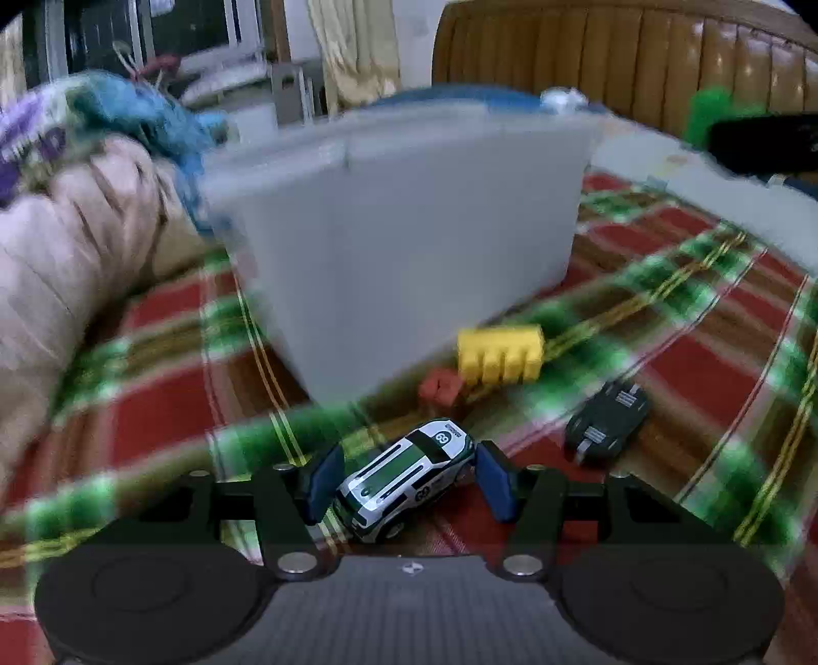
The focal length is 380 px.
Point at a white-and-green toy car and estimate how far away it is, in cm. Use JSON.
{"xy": [404, 481], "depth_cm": 14.4}
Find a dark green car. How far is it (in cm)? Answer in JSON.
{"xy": [606, 423], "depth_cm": 17.3}
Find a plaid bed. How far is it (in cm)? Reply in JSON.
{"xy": [690, 369], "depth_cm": 21.1}
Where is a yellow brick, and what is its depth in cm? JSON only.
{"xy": [500, 356], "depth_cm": 21.0}
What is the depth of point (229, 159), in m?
0.234
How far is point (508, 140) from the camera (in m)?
0.172
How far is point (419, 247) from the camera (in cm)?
18.6
